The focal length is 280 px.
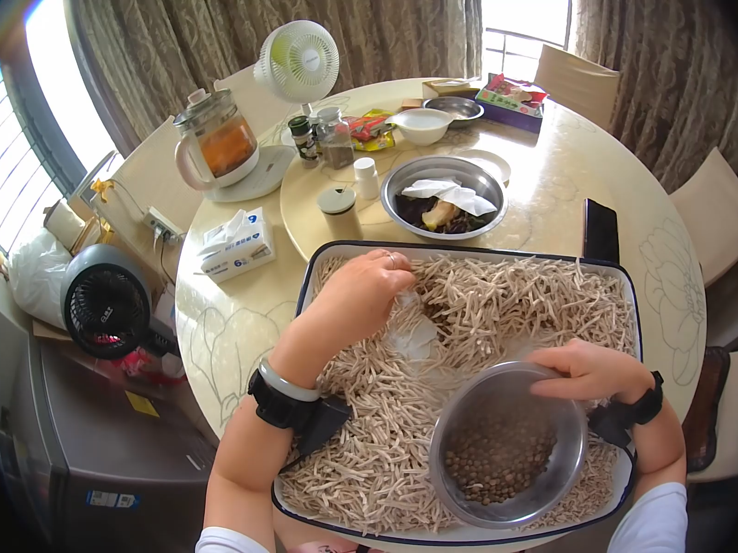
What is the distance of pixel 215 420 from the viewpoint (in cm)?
33.2

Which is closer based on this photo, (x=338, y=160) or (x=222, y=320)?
(x=222, y=320)

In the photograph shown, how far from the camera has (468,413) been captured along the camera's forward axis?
262 mm

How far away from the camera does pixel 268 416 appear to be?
0.234m

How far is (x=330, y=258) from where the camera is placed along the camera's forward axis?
37.5 cm

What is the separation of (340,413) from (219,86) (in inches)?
48.84

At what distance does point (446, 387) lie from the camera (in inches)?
11.43

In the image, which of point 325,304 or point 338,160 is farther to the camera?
point 338,160

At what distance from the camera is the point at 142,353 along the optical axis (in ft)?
2.759

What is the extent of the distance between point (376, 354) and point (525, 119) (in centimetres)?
61.2

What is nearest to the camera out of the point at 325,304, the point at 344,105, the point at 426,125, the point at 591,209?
the point at 325,304

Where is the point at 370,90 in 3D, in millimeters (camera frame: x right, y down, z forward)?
(0, -636, 817)

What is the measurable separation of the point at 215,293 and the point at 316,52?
556mm

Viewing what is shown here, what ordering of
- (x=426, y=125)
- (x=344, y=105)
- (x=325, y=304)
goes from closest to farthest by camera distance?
(x=325, y=304)
(x=426, y=125)
(x=344, y=105)

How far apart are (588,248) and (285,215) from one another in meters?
0.507

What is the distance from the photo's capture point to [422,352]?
1.037 feet

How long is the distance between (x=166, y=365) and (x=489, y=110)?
1.442 meters

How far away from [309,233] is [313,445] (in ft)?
1.017

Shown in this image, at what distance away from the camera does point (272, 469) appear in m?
0.231

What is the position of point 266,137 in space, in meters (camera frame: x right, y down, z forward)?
(-0.302, -0.403, 0.717)

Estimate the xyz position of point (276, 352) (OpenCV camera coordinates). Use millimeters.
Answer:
(-89, 73, 254)

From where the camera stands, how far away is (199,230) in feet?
1.843
